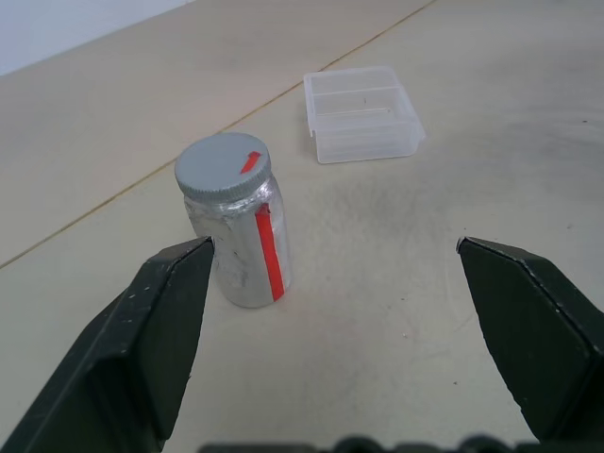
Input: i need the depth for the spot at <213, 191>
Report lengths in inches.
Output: The spot at <213, 191> sits about 6.9 inches away.
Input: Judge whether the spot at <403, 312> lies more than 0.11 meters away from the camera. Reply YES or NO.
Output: YES
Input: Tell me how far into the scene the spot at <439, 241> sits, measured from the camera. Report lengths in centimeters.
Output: 26.6 centimeters, roughly.
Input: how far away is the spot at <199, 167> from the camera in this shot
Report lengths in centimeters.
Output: About 18.4 centimeters.
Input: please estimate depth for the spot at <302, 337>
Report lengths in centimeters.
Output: Around 22.6 centimeters.
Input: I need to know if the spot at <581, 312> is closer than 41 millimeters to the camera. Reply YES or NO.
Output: NO
